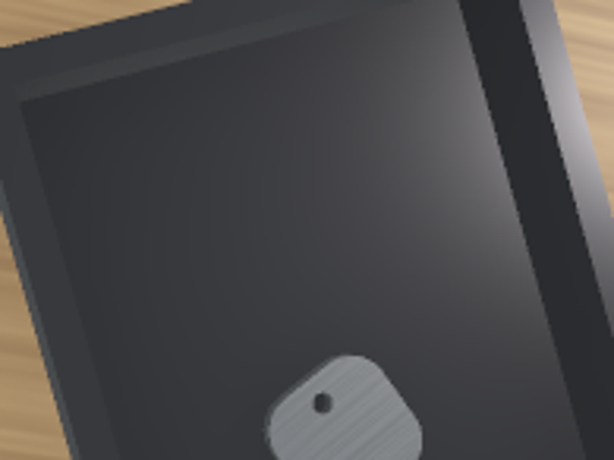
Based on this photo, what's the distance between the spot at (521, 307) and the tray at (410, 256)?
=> The distance separating the spot at (521, 307) and the tray at (410, 256) is roughly 0.025m.
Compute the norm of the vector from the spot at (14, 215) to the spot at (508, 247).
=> The distance of the spot at (14, 215) from the spot at (508, 247) is about 0.101m.
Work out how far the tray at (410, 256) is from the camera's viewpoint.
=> The tray at (410, 256) has a depth from the camera of 0.206m.
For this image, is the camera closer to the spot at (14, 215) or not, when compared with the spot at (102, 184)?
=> yes
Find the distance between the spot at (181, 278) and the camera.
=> The distance from the camera to the spot at (181, 278) comes out to 0.190m.
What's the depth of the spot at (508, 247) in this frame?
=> The camera depth at the spot at (508, 247) is 0.213m.
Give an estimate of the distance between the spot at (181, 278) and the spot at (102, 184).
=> Between the spot at (181, 278) and the spot at (102, 184), the distance is 0.023m.
